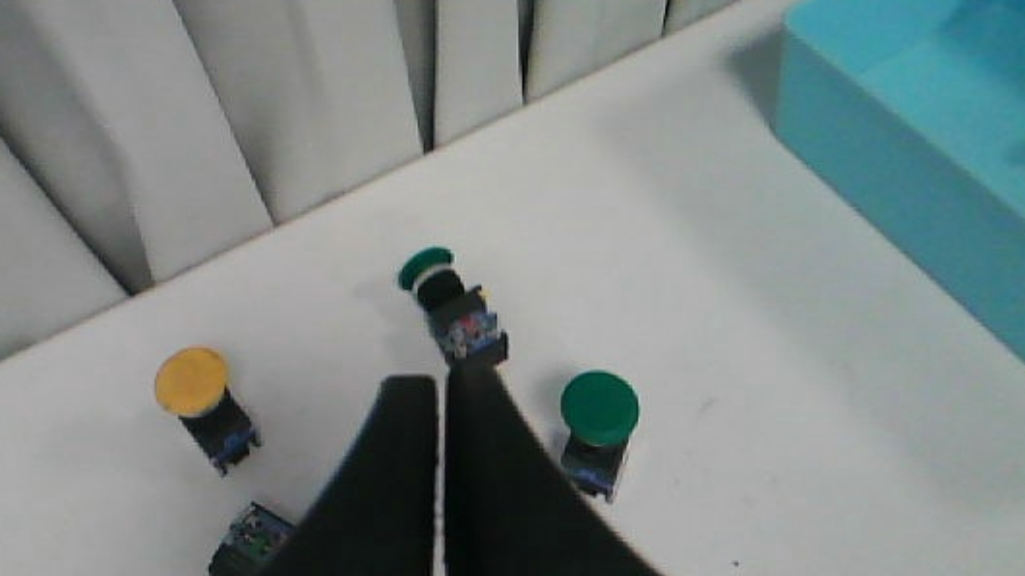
For a 20 mm opening, is the yellow button near (192, 379) narrow enough? (yes/no)
Answer: no
Measure how far the yellow button near (192, 379) and the box near (933, 74) are from each other.
Answer: about 531 mm
